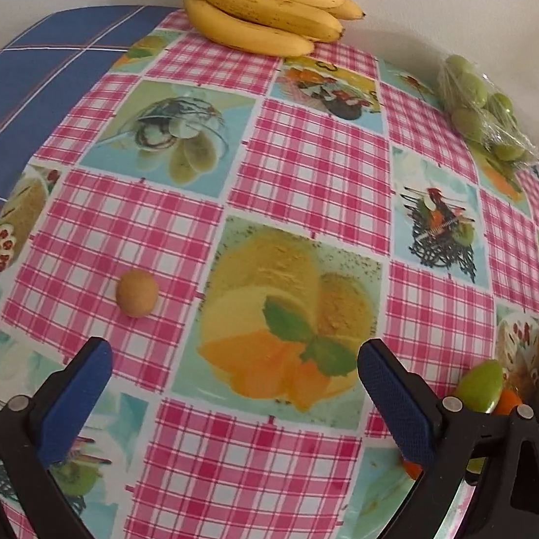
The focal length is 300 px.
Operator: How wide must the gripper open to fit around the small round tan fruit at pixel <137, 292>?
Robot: Somewhere near 2.4 cm.
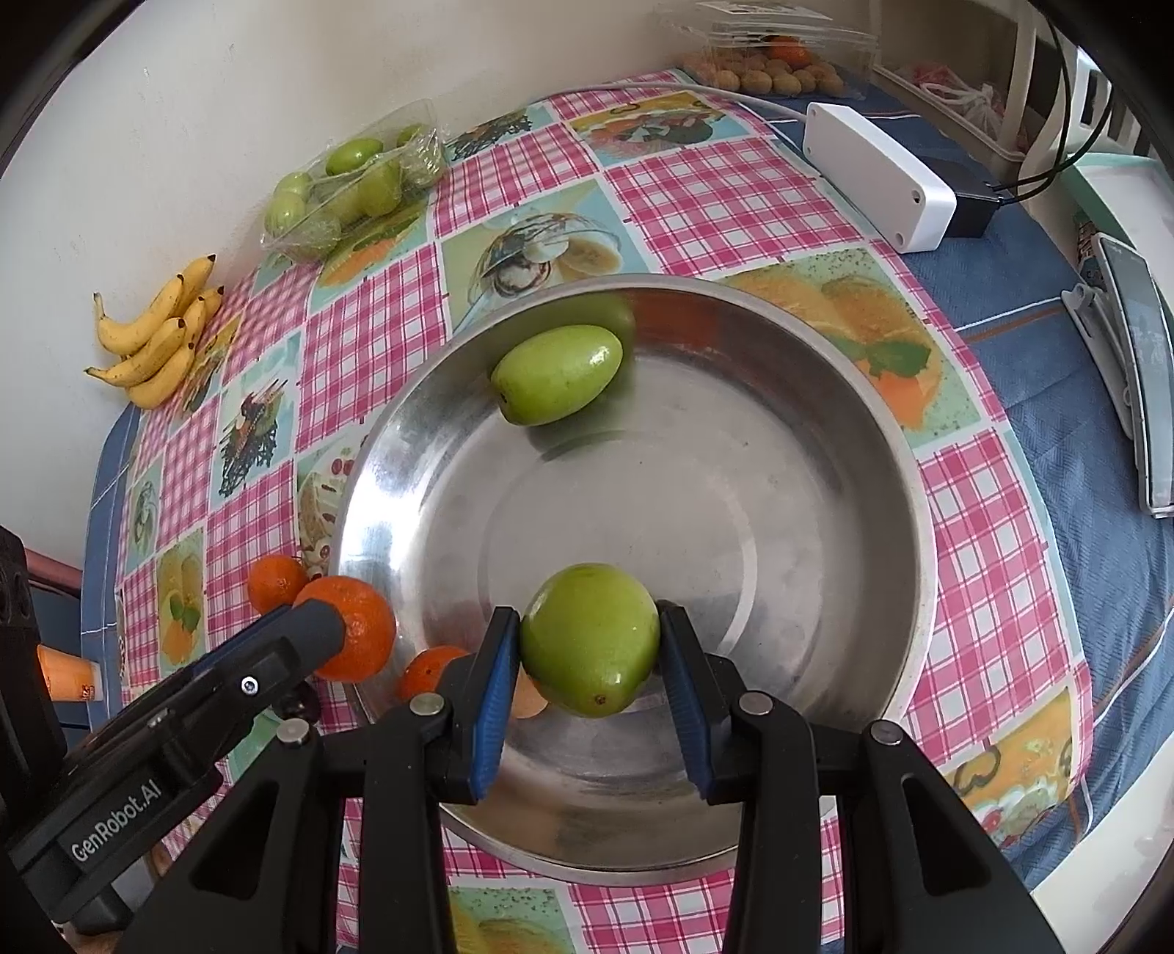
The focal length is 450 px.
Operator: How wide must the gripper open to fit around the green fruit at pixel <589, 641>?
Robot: Somewhere near 3.4 cm.
